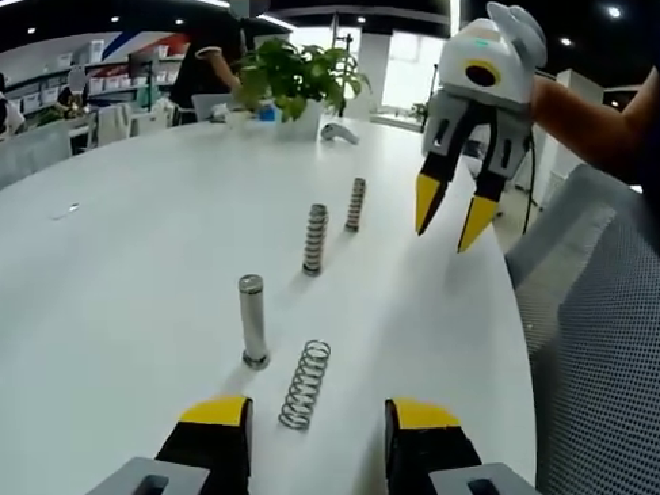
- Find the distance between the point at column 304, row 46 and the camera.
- 66.7 cm
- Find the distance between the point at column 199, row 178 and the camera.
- 43.0 cm
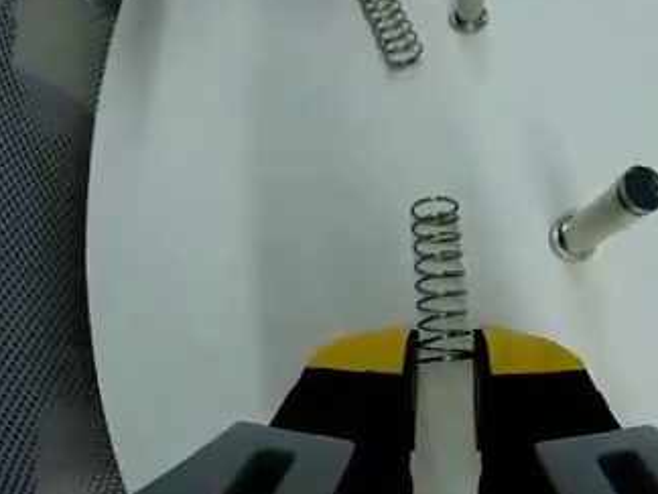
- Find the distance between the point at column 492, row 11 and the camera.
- 14.9 cm
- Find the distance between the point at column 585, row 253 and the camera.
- 11.9 cm
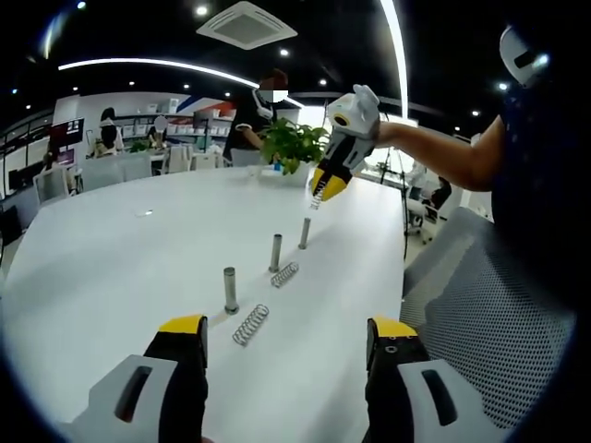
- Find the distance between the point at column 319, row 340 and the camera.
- 18.1 cm
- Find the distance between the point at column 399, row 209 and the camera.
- 80.7 cm
